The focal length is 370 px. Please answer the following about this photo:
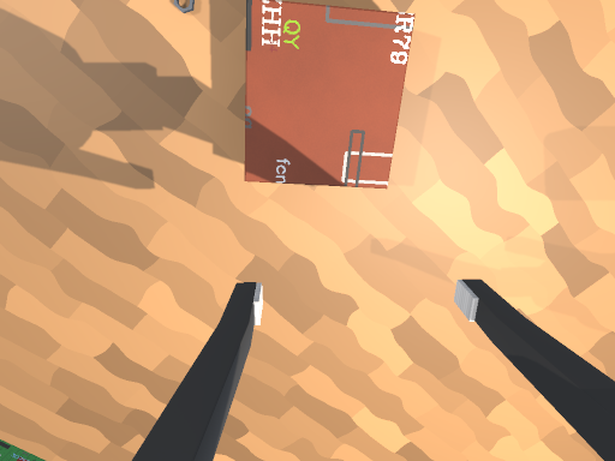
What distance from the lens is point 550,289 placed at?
300mm

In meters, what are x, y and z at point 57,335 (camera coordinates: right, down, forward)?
(-0.190, 0.080, 0.284)

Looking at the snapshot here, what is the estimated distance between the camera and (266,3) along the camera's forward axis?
0.578 feet

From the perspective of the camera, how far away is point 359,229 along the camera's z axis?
267 millimetres

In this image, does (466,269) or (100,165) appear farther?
(466,269)

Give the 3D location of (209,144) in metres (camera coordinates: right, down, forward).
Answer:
(-0.062, -0.054, 0.237)

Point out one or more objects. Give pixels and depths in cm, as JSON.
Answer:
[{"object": "box", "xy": [323, 93], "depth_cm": 19.4}, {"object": "nut", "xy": [187, 9], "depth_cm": 20.3}]

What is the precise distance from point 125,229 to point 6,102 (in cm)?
9.8

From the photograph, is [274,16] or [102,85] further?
[102,85]

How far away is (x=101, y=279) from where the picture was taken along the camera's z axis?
0.879 feet

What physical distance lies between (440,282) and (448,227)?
4.6 centimetres

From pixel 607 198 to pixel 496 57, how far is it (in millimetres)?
139

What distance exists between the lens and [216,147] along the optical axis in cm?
23.8

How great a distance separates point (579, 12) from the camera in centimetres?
22.2

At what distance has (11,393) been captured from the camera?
30.2cm

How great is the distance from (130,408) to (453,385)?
28.2 cm

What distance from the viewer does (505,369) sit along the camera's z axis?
33.0 centimetres

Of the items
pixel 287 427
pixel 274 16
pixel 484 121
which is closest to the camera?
pixel 274 16
